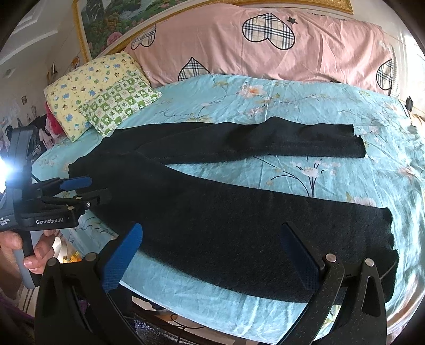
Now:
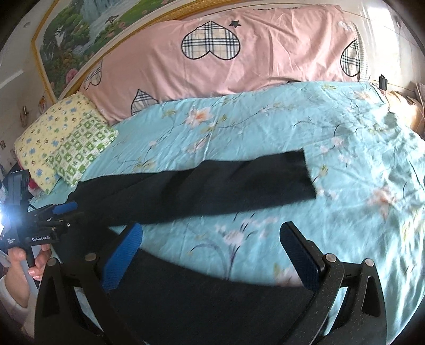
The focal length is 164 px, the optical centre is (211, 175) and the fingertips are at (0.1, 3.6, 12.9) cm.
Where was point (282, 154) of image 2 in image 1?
[336, 125]
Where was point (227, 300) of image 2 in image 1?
[320, 214]
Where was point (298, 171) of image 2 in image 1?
[350, 137]
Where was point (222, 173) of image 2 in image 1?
[289, 129]
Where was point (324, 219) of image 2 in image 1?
[372, 171]
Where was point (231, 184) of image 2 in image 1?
[299, 137]
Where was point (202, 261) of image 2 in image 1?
[285, 188]
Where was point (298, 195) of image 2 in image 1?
[353, 151]
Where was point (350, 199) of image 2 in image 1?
[386, 165]
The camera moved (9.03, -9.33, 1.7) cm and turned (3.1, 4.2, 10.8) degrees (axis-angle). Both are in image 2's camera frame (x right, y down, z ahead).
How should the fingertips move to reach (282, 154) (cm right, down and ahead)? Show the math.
Same point in image 1: (336, 125)
Lens distortion: too large to triangulate
Depth by eye: about 24.8 cm
Right of the camera: about 11.6 cm
Down from the camera: about -3.5 cm
From the fingertips = (right, down, depth) - fingertips = (11.6, -3.5, 24.8) - (0.1, 3.6, 12.9) = (11.5, -7.1, 11.9) cm
Between the fingers? no
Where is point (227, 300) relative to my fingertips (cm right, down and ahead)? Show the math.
Same point in image 1: (320, 214)
Lens distortion: too large to triangulate
Depth by eye: about 12.5 cm
Right of the camera: about 1.6 cm
Down from the camera: about 12.3 cm
From the fingertips = (right, down, depth) - fingertips = (1.6, 12.3, 12.5) - (0.1, 3.6, 12.9) = (1.5, 8.7, -0.4) cm
Between the fingers? no
